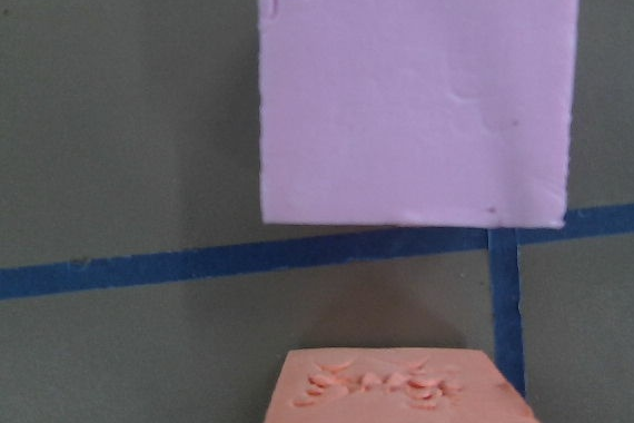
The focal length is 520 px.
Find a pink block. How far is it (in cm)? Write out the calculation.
Pixel: (416, 57)
Opposite edges: (260, 80), (572, 80)
Size in pixels = 572 - 260 = 312 px
Physical size ~ 6.1 cm
Distance from the camera = focal length * physical size / size in pixels = 520 * 6.1 / 312 = 10.2 cm
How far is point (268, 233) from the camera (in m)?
0.163
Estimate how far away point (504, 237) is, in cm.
16.7
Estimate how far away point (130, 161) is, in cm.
15.7
